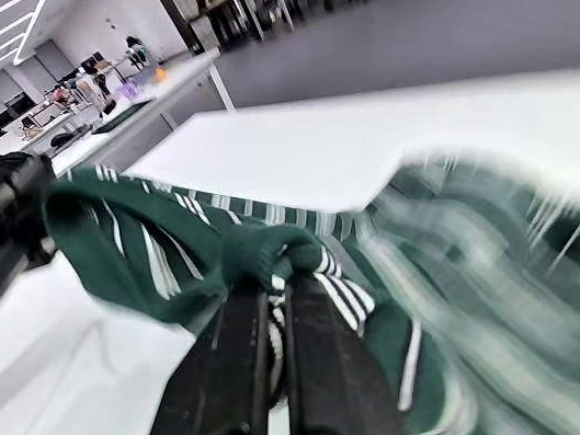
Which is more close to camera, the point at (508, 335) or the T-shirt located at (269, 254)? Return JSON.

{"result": "T-shirt located at (269, 254)"}

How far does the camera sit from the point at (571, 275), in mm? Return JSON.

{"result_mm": 194}

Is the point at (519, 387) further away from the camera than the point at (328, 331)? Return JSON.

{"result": true}

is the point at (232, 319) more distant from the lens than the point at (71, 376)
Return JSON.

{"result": false}

